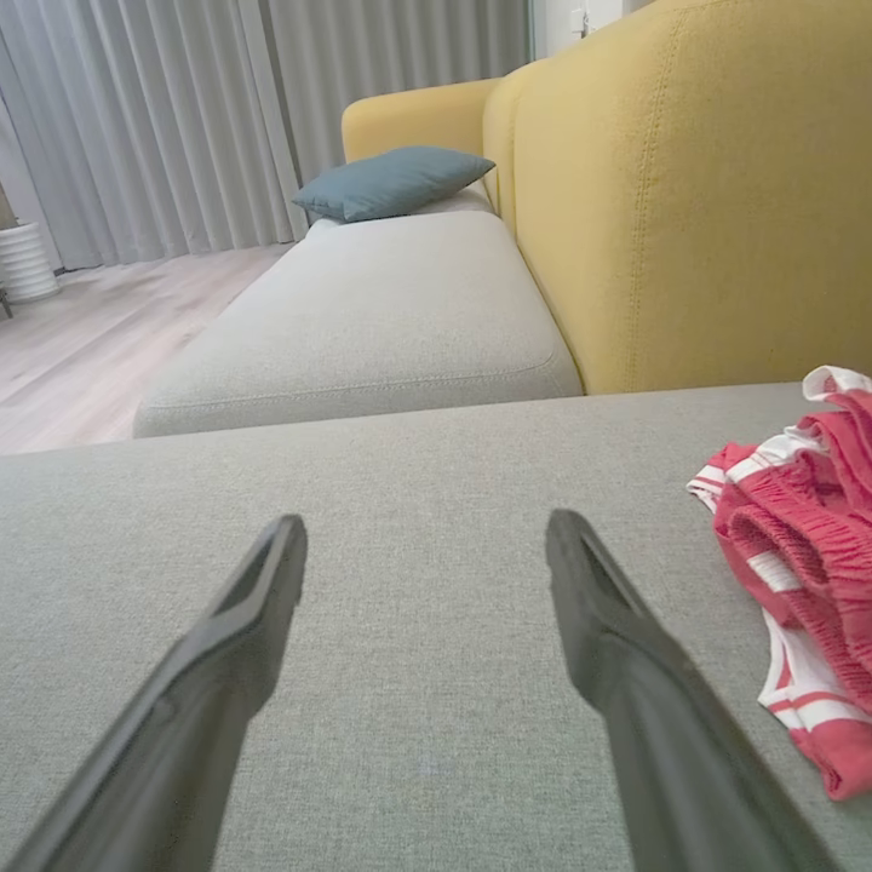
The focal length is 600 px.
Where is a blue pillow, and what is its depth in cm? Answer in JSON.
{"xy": [393, 183], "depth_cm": 163.0}
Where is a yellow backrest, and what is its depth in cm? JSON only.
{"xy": [726, 183], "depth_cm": 50.3}
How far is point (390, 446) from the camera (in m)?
0.454
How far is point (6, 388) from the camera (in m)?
1.930
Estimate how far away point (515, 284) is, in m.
0.919
